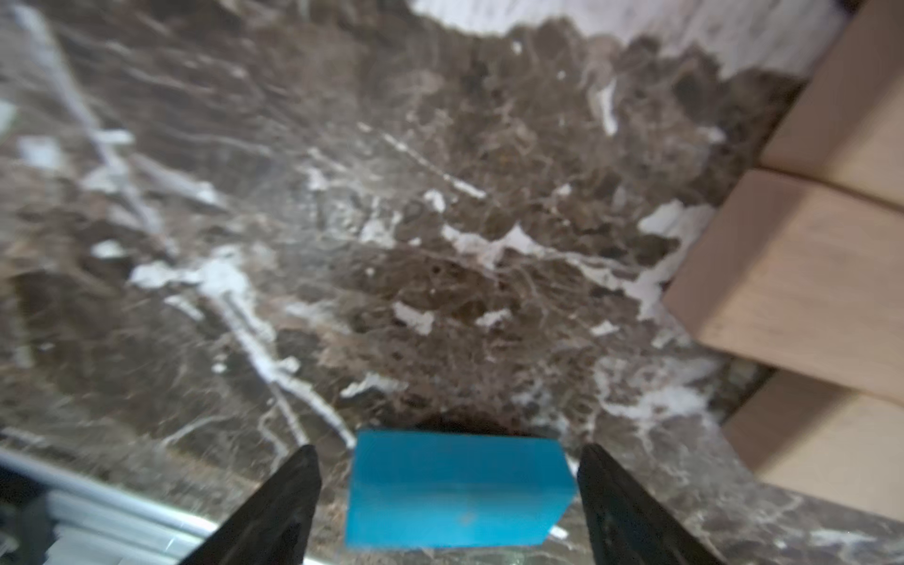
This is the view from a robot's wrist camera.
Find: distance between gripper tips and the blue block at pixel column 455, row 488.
12mm
